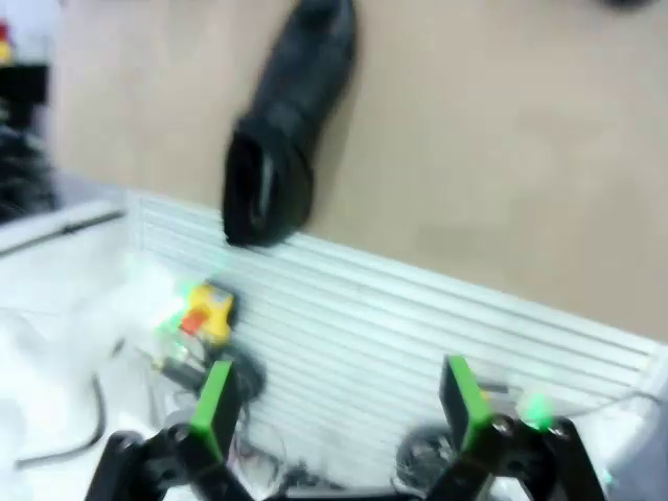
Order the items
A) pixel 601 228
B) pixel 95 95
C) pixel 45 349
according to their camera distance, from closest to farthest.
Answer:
1. pixel 601 228
2. pixel 45 349
3. pixel 95 95

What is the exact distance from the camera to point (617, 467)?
45.8cm

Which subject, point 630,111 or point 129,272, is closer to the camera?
point 630,111

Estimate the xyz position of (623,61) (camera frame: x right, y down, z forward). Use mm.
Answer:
(254, -168, 231)

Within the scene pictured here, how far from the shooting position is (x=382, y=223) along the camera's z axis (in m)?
0.372

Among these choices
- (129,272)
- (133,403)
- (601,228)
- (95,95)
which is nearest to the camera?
(601,228)

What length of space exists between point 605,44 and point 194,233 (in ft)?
2.199

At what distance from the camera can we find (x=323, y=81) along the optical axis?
0.983 ft

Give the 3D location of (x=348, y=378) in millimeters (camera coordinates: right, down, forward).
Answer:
(25, 221, 630)

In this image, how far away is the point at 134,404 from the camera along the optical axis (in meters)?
0.903

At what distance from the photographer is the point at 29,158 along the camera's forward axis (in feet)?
6.740

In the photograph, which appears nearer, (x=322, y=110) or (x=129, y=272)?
(x=322, y=110)

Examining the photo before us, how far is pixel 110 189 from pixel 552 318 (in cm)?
214.5

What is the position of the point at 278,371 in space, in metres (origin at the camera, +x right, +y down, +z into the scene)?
(-0.106, 0.230, 0.690)

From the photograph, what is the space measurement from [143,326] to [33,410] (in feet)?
0.879

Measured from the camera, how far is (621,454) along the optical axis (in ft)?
1.455

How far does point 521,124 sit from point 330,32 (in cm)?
18.4

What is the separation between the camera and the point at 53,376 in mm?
421

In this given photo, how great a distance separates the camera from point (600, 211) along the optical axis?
0.283 meters

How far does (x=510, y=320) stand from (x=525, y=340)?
4.0 centimetres

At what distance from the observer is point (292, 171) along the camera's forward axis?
0.988ft

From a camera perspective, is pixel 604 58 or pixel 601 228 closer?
pixel 604 58

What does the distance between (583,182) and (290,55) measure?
11.18 inches
